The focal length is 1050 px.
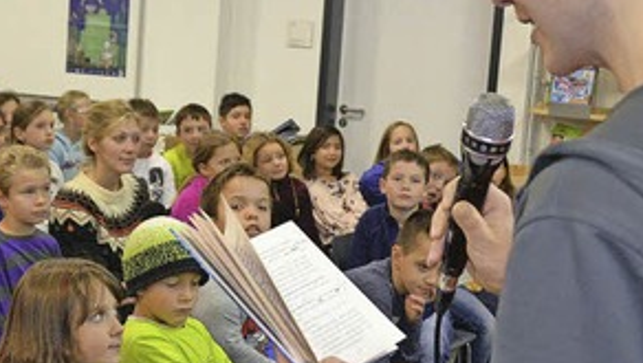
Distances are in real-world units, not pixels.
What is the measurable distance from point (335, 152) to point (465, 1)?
1.70 metres

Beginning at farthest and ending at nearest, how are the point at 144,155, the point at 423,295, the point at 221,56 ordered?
the point at 221,56 > the point at 144,155 > the point at 423,295

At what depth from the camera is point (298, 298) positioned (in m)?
1.36

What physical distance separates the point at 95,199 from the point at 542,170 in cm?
321

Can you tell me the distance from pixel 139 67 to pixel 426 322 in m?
3.56

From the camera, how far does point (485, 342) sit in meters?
4.09

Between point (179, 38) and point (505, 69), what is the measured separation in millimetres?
2012

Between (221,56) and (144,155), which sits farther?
(221,56)

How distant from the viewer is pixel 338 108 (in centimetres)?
676

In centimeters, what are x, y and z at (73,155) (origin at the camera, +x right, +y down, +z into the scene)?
(-127, -14, 535)

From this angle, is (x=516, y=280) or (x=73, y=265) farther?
(x=73, y=265)

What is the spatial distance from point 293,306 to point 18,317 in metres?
1.15

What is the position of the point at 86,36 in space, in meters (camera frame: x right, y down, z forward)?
(-1.52, -0.94, 6.73)

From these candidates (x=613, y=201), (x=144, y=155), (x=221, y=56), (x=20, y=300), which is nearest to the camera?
(x=613, y=201)

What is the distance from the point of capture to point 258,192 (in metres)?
3.52

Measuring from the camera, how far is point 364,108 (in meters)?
6.75

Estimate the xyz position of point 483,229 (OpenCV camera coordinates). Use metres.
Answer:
(0.19, 0.06, 1.26)

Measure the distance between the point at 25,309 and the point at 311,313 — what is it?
112cm

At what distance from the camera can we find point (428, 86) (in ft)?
21.8

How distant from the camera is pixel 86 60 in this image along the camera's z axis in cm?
674

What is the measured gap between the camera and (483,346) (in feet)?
13.5

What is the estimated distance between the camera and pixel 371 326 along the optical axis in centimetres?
167

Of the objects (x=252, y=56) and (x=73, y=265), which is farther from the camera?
(x=252, y=56)
